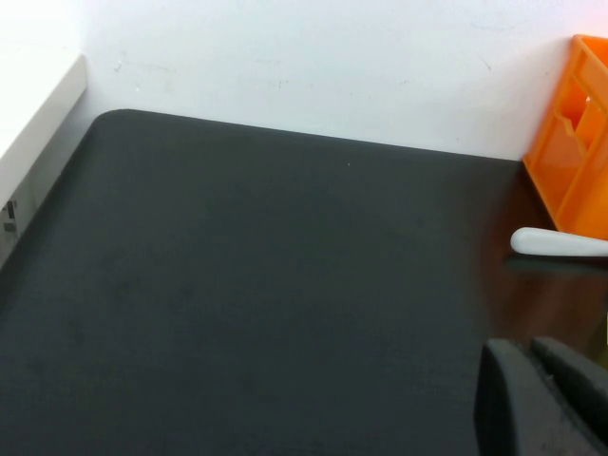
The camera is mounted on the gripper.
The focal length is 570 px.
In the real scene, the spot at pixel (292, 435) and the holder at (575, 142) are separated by 350 millimetres, point to point.
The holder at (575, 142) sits 488 millimetres from the camera.
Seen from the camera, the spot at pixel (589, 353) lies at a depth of 385 millimetres.
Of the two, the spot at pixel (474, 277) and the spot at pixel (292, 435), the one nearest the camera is the spot at pixel (292, 435).
